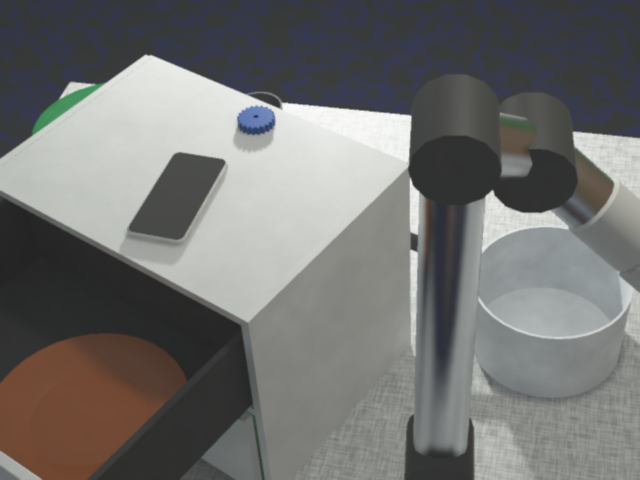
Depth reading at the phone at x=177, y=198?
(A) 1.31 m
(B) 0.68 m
(A) 1.31 m
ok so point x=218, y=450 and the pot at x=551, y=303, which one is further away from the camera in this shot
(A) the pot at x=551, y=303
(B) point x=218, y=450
(A) the pot at x=551, y=303
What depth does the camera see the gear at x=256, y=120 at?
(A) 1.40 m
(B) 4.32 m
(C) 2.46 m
(A) 1.40 m
